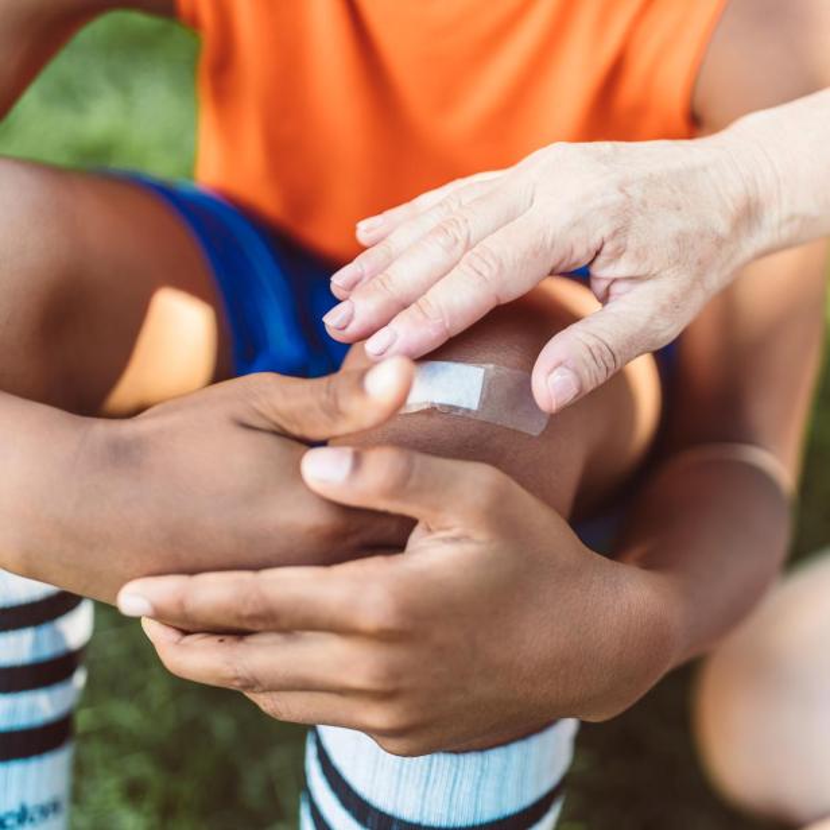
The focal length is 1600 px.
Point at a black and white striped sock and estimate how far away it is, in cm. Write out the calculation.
Location: (435, 784)
Endpoints: (309, 787), (562, 782)
Size in pixels = √((562 - 309)² + (787 - 782)²) = 253 px
Real size ≈ 8.5 cm
Distance from the camera = focal length × real size / size in pixels = 1600 × 8.5 / 253 = 53.8 cm
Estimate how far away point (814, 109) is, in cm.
55.2
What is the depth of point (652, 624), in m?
0.525
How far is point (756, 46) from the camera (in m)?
0.583
